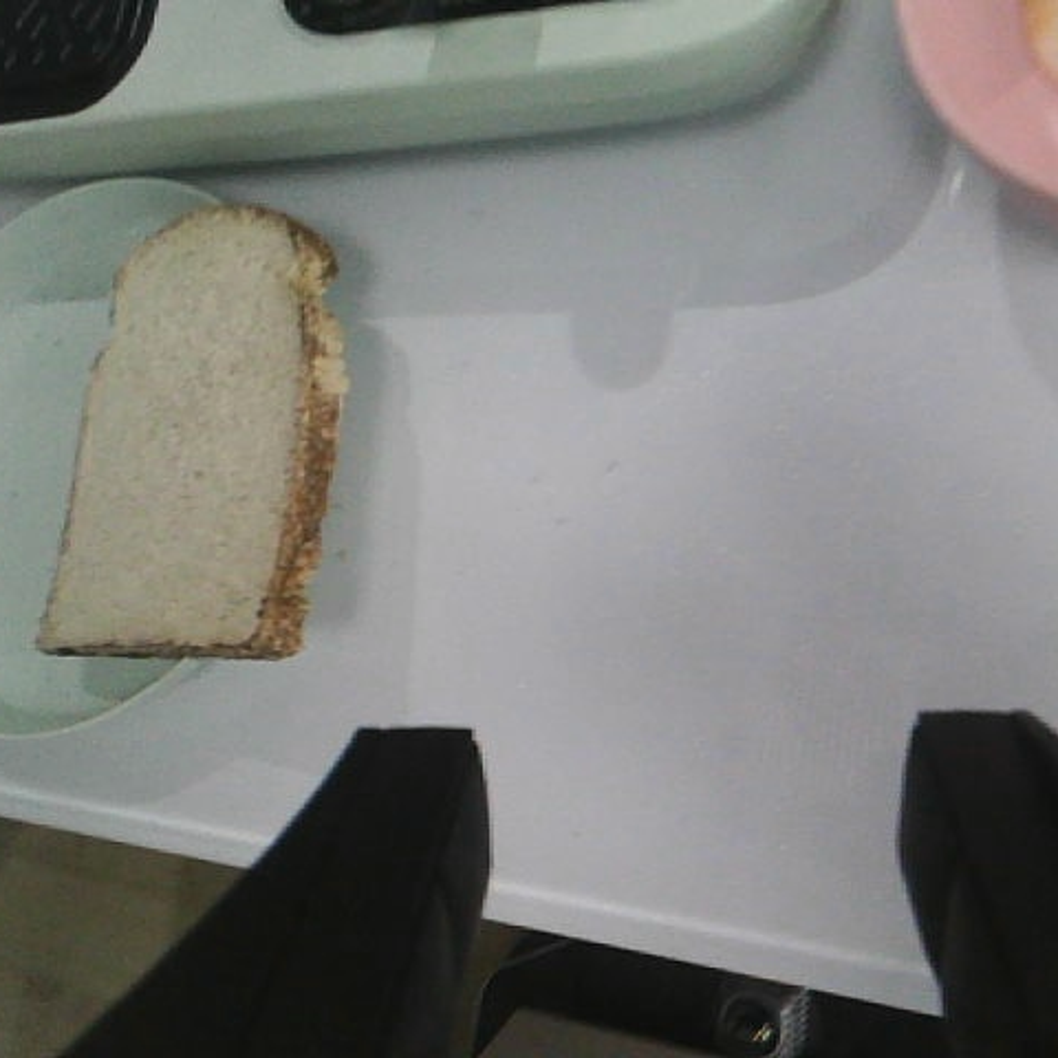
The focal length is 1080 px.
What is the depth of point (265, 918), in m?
0.081
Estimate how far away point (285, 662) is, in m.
0.326
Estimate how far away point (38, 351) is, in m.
0.387
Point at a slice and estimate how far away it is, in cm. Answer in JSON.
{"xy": [206, 450], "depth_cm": 31.5}
